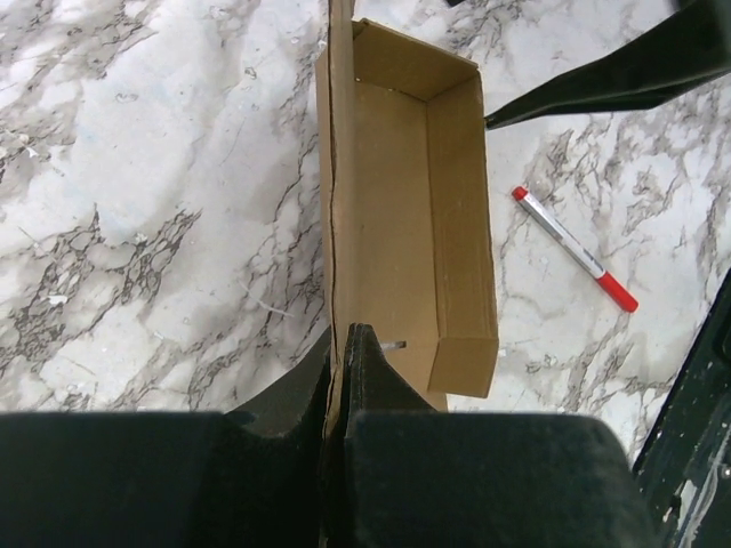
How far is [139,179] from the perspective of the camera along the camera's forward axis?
10.63 inches

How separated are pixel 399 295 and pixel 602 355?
0.619 feet

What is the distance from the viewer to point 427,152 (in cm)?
31.3

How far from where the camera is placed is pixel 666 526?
1.183ft

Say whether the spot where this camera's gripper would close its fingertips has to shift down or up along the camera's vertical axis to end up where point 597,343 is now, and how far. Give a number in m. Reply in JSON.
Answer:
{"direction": "down", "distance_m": 0.033}

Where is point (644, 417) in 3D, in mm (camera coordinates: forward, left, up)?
(366, -227, -114)

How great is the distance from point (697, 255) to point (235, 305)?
0.406m

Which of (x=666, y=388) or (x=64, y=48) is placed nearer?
(x=64, y=48)

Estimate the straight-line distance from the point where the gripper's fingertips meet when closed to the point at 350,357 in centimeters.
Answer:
3.9

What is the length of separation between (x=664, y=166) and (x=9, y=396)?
52.0 cm

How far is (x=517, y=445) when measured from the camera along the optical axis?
32 mm

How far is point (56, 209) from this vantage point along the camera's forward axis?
25.5cm

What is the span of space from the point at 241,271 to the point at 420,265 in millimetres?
118

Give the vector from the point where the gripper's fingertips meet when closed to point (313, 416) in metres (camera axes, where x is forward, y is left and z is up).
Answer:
(-0.071, 0.003, -0.005)

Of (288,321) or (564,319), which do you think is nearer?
(288,321)

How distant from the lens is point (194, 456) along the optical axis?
0.032m

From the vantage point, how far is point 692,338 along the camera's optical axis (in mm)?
392

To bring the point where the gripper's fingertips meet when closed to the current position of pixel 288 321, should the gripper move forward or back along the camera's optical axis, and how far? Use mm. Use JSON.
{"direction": "forward", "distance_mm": 138}

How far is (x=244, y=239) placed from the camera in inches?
11.22

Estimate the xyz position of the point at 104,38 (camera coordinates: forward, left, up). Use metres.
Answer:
(0.273, 0.164, 0.149)

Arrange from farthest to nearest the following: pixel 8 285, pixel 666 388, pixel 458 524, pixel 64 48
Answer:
pixel 666 388 → pixel 64 48 → pixel 8 285 → pixel 458 524

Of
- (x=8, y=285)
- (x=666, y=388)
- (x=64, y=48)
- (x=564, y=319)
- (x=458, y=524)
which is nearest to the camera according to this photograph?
(x=458, y=524)

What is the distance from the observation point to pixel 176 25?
28.7cm

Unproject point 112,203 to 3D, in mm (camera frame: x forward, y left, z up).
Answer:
(264, 153, 45)

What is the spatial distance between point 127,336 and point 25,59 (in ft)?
0.564

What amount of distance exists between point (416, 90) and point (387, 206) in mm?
82
